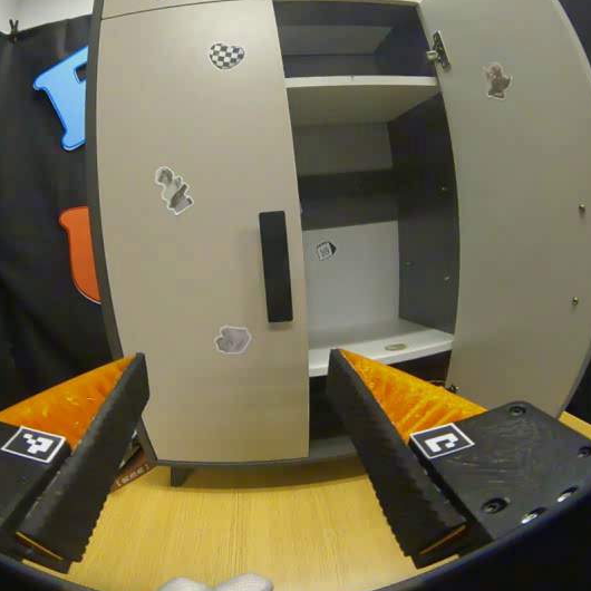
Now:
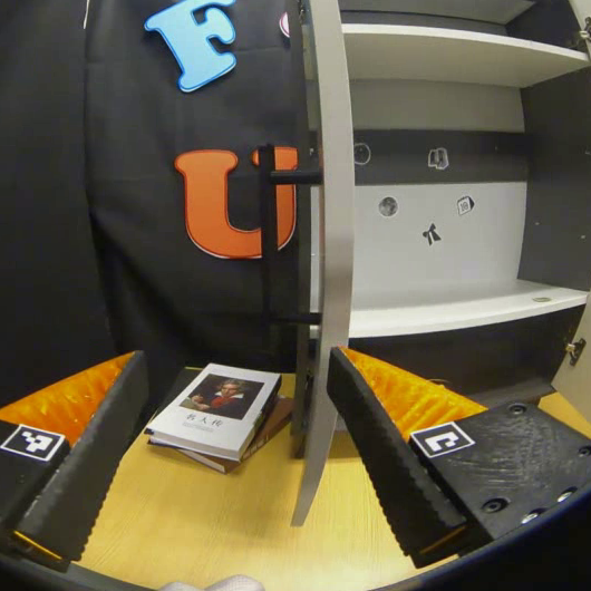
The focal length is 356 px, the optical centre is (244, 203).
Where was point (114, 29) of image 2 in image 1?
[9, 88]
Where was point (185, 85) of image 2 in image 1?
[67, 143]
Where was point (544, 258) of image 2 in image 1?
[417, 298]
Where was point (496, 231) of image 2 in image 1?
[366, 273]
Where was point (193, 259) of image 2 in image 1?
[79, 306]
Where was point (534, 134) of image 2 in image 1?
[399, 170]
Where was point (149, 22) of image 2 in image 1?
[38, 81]
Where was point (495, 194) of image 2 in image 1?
[360, 236]
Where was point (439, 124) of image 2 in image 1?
hidden
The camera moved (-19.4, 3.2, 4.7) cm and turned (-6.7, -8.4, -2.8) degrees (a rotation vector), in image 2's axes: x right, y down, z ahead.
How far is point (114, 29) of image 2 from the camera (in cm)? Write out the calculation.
Match in image 1: (9, 88)
Lens distortion: too large to triangulate
Depth by eye ~ 86.1 cm
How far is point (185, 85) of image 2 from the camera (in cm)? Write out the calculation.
Match in image 1: (67, 143)
Lens distortion: too large to triangulate
Depth by eye ~ 88.7 cm
